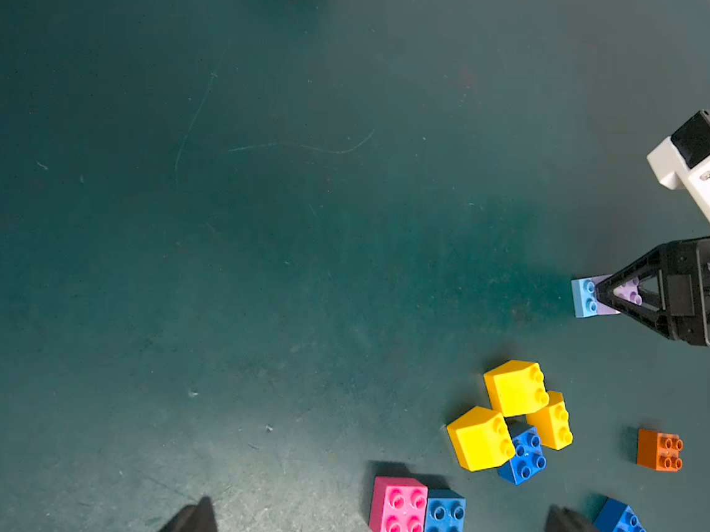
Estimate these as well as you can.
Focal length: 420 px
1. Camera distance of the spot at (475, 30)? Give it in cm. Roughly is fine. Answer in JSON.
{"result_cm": 35}
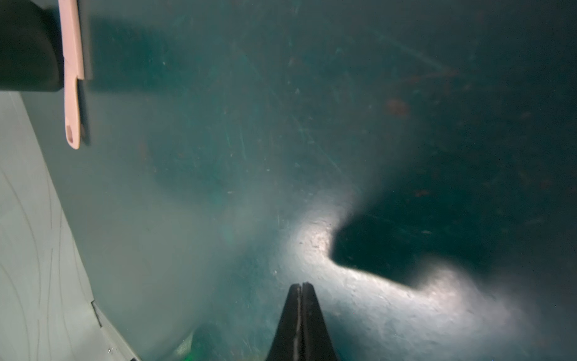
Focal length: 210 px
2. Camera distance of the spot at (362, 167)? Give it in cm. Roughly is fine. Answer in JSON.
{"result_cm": 8}
